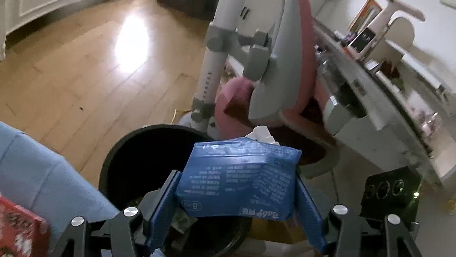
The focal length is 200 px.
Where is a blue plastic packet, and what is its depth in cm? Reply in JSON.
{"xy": [240, 180], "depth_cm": 9.2}
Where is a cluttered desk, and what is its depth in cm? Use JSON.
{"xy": [383, 101], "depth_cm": 21.0}
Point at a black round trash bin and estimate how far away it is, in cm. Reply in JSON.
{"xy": [125, 152], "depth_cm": 32.3}
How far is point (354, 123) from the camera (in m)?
0.32
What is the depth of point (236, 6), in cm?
50.7
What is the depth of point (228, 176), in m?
0.09
